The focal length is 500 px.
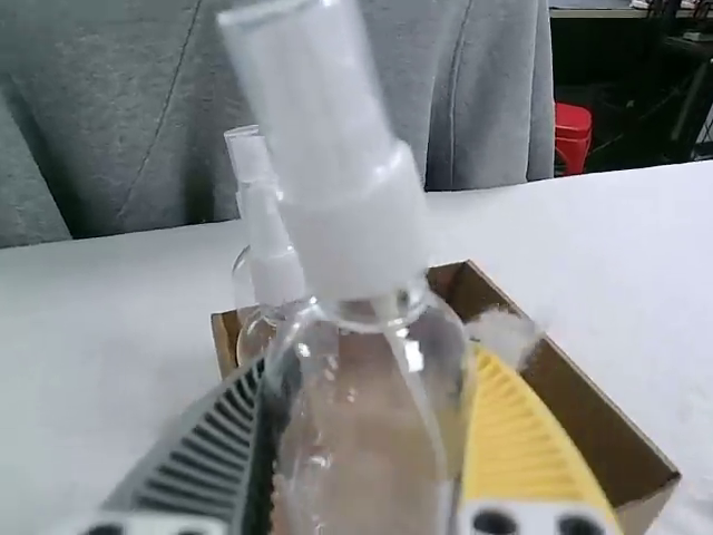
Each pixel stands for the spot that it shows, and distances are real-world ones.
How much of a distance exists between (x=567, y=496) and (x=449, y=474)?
0.023 meters

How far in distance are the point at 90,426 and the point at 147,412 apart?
2.8 centimetres

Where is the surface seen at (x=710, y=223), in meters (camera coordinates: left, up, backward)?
(-0.342, 0.043, -0.487)

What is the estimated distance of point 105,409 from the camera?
0.276 meters

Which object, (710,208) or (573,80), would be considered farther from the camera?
(573,80)

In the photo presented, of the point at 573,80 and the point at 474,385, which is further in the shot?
the point at 573,80

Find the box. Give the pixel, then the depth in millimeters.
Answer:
(602, 428), 220 millimeters

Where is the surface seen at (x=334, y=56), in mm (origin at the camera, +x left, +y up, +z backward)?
(3, 30, -71)

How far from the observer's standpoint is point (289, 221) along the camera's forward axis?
0.282 ft

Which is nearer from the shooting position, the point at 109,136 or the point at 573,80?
the point at 109,136

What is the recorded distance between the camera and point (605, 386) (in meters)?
0.303

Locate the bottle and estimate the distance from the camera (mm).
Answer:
(368, 414), 94 mm

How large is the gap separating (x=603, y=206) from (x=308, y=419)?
0.496 meters

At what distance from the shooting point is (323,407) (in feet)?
0.312

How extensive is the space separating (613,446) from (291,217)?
7.74 inches

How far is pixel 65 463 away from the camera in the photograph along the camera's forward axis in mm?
247

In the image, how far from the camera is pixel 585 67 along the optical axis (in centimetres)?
187.9

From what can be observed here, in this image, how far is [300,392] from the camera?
0.097 m

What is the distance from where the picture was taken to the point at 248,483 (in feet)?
0.281
